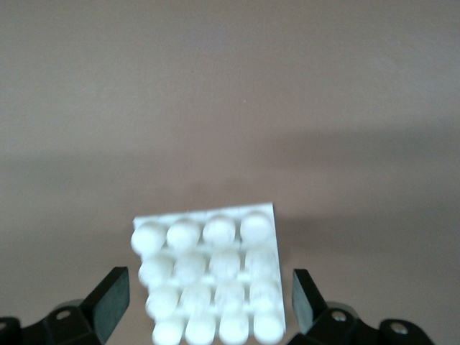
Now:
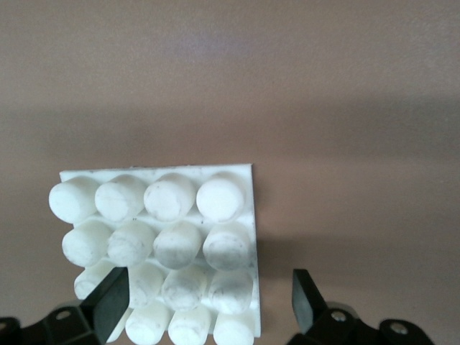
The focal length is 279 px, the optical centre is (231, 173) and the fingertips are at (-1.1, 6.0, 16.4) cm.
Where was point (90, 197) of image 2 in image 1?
[161, 236]
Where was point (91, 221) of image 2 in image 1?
[159, 254]
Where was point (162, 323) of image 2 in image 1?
[214, 327]
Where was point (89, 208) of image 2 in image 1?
[160, 244]
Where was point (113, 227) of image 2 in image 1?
[174, 257]
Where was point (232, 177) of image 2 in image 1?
[261, 213]
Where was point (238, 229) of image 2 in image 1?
[268, 250]
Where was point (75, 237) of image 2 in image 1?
[150, 266]
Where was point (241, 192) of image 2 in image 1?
[270, 223]
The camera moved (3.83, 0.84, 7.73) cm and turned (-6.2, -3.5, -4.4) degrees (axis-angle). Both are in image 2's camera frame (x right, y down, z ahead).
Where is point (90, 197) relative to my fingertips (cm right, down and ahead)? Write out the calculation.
Match in image 1: (161, 236)
Lens distortion: small
Corrected for the turn = (161, 236) rotated by (6.2, 3.5, 4.4) degrees = (177, 200)
Parallax in x = 177 - 90 = 87 px
Pixels from centre = 177 - 231 = -54 px
Depth = (focal length * move right - pixels from centre * move ahead) / parallax = (279 * 3.83 - (-54) * 7.73) / 87 = (1068.57 - (-417.42)) / 87 = 1485.99 / 87 = 17.1 cm
Right of the camera ~ -8.8 cm
Down from the camera ~ 1.5 cm
From the fingertips = (right, down, depth) - fingertips = (-8.8, 1.5, 17.1) - (-1.1, 6.0, 16.4) = (-7.7, -4.5, 0.7) cm
Would closing now pinch that exact spot? no
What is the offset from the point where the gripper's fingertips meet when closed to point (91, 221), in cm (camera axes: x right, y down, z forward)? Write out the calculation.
Match in image 1: (159, 254)
Lens distortion: small
Corrected for the turn = (159, 254) rotated by (6.2, 3.5, 4.4) degrees = (174, 216)
Parallax in x = 174 - 91 = 83 px
Pixels from centre = 174 - 231 = -57 px
Depth = (focal length * move right - pixels from centre * move ahead) / parallax = (279 * 3.83 - (-57) * 7.73) / 83 = (1068.57 - (-440.61)) / 83 = 1509.18 / 83 = 18.2 cm
Right of the camera = (x - centre x) * depth / focal length = (91 - 231) * 18.2 / 279 = -9.1 cm
Down from the camera = (y - centre y) * depth / focal length = (221 - 173) * 18.2 / 279 = 3.1 cm
From the fingertips = (right, down, depth) - fingertips = (-9.1, 3.1, 18.2) - (-1.1, 6.0, 16.4) = (-8.0, -2.9, 1.8) cm
Would closing now pinch that exact spot? no
